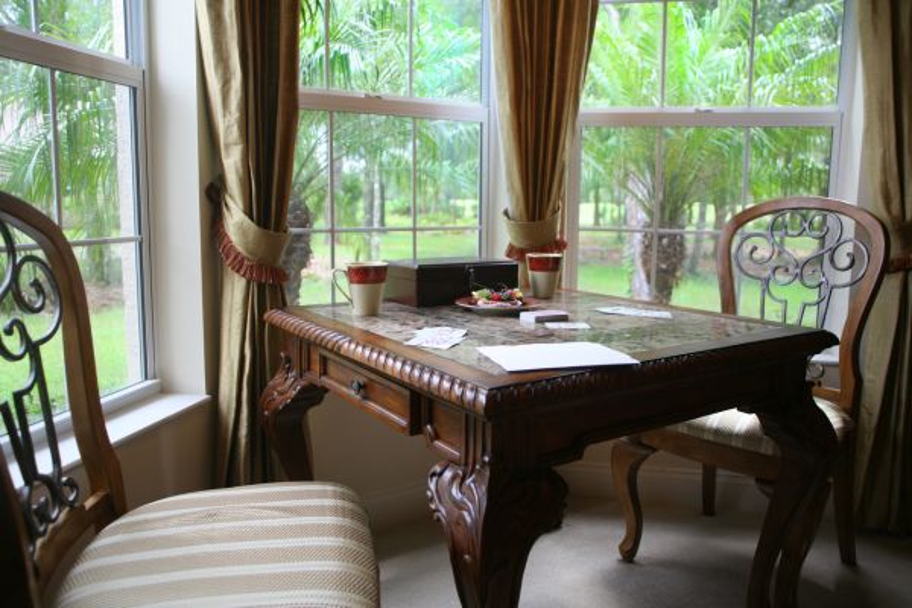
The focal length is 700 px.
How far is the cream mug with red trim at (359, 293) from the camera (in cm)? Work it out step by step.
Opposite edges: (332, 278), (387, 278)
Actual size ~ 13.2 cm
Size in pixels = 387 - 332 = 55 px
Depth = focal length * actual size / size in pixels = 700 * 13.2 / 55 = 168.0 cm
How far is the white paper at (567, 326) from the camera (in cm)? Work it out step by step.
Opposite edges: (544, 325), (590, 326)
Actual size ~ 10.7 cm
Size in pixels = sqrt((590 - 544)**2 + (326 - 325)**2) = 46 px
Depth = focal length * actual size / size in pixels = 700 * 10.7 / 46 = 162.8 cm
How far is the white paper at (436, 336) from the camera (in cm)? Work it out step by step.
Opposite edges: (410, 338), (465, 338)
Actual size ~ 11.2 cm
Size in pixels = 465 - 410 = 55 px
Depth = focal length * actual size / size in pixels = 700 * 11.2 / 55 = 142.5 cm
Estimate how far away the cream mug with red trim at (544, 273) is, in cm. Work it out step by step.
Opposite edges: (544, 252), (544, 299)
Actual size ~ 13.2 cm
Size in pixels = 299 - 252 = 47 px
Depth = focal length * actual size / size in pixels = 700 * 13.2 / 47 = 196.6 cm
